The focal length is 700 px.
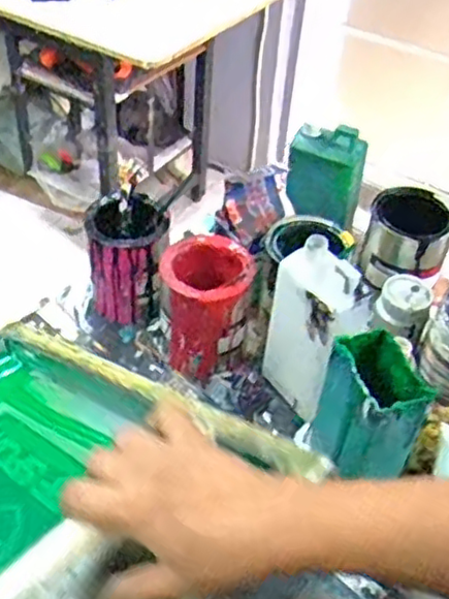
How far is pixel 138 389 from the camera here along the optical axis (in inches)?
27.62

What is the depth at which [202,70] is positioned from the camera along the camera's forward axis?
2.156 metres

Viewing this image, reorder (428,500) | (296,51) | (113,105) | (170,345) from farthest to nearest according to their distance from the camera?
(296,51) > (113,105) > (170,345) > (428,500)

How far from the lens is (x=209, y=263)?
832mm

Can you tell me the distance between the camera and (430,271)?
2.952 ft

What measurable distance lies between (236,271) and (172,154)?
1.496 metres

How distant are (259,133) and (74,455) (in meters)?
1.934

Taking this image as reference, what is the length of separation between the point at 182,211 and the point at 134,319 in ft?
5.683

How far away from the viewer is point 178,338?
87.0cm

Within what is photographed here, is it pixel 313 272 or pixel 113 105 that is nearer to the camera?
pixel 313 272

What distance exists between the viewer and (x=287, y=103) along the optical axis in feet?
7.914

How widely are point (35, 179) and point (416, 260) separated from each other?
1.637 m

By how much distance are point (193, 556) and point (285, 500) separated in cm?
6.5

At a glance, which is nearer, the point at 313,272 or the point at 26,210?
the point at 313,272

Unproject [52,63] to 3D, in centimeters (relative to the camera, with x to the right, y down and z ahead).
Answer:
(-48.3, -66.1, 195.0)

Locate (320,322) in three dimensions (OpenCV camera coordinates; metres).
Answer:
(0.101, 0.025, 0.744)

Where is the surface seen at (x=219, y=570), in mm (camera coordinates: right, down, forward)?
(-3, 163, 423)

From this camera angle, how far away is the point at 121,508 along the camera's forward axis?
16.87 inches

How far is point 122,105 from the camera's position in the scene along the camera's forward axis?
1.985 meters

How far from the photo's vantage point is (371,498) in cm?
42.9

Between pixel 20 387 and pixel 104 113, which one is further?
pixel 104 113

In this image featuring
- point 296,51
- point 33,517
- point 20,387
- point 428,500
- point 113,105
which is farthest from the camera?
point 296,51

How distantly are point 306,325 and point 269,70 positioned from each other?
1.764 m
